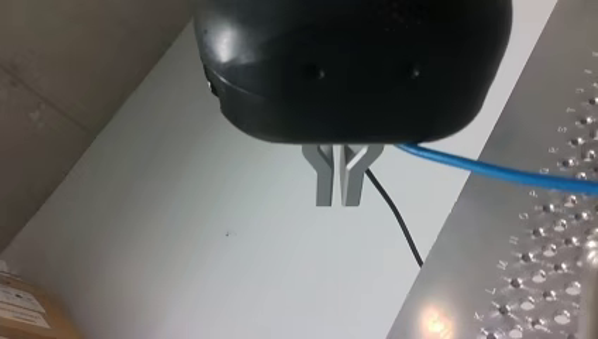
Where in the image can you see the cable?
(494, 170)

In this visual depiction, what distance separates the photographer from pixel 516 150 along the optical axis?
334mm

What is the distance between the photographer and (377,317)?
1.01 m

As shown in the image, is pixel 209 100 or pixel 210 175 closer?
pixel 210 175

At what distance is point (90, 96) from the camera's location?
84.77 inches

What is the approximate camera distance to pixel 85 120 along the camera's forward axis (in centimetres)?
215.2

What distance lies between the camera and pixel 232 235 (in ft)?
4.49

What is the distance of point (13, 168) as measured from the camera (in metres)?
1.96

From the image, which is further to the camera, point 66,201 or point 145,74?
point 145,74

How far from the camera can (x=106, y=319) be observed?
55.65 inches

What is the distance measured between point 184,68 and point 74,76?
1.700 ft

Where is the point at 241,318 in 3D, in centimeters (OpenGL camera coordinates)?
(-17.0, -37.2, -118.0)

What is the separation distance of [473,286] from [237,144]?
138.6 centimetres

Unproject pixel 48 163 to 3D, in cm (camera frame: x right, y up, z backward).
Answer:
(-122.4, 9.5, -206.4)

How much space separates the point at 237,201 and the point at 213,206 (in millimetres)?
99

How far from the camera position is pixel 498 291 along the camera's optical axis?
28.5 centimetres

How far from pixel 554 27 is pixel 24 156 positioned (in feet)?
7.22

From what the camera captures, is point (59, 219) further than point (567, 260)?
Yes
